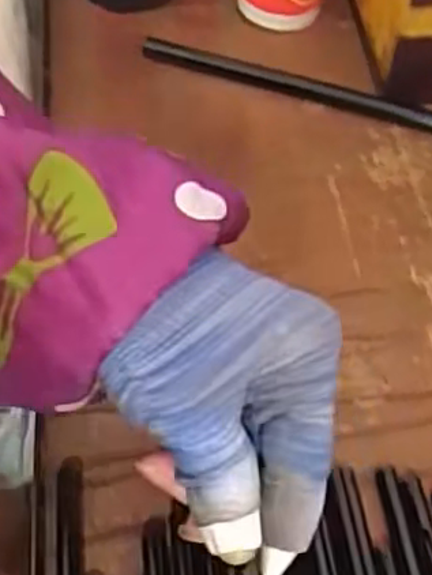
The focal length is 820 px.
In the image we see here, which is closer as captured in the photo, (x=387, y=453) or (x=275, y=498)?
(x=275, y=498)

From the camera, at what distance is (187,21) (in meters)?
0.53

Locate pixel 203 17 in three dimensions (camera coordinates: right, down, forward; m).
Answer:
(-0.007, -0.172, 0.529)

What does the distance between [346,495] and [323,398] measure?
9.1 centimetres

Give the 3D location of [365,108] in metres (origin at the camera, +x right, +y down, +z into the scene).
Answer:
(0.088, -0.105, 0.477)

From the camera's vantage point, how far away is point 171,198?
0.814 feet

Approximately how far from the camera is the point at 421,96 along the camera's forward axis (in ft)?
1.67

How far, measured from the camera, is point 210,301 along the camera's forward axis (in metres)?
0.24

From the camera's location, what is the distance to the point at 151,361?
237 mm

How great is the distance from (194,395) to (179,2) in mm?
379

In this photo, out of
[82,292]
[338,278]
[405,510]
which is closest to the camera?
[82,292]

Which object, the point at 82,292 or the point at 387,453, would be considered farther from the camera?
the point at 387,453

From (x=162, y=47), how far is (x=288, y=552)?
13.40 inches

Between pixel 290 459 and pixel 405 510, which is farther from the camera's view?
pixel 405 510

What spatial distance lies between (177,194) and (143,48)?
0.28m

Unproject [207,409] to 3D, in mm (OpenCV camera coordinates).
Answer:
(-2, 35, 237)

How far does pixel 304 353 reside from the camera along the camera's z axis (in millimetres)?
246

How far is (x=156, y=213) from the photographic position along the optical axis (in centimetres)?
24.7

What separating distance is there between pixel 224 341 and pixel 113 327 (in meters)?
0.03

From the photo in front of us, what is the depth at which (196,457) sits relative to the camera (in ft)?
0.80

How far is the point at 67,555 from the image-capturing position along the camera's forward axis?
322 mm

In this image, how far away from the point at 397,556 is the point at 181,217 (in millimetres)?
170

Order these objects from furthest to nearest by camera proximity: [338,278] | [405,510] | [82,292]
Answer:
[338,278] → [405,510] → [82,292]
